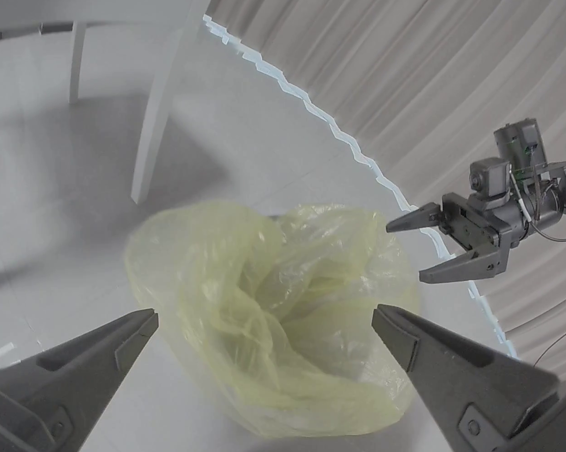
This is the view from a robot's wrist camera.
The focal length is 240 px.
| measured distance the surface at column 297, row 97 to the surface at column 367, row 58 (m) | 0.47 |
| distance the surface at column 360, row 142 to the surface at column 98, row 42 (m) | 1.40 |
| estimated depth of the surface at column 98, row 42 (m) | 0.58 |
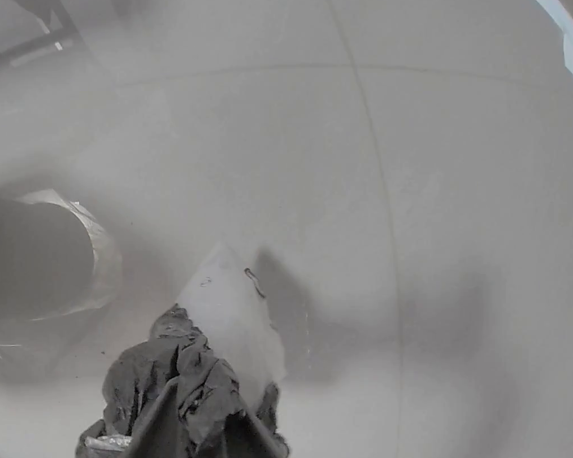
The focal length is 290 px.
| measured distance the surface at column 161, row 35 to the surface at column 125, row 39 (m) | 0.04 |
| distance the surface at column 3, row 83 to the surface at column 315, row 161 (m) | 0.39 |
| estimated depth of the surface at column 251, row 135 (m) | 0.28 |
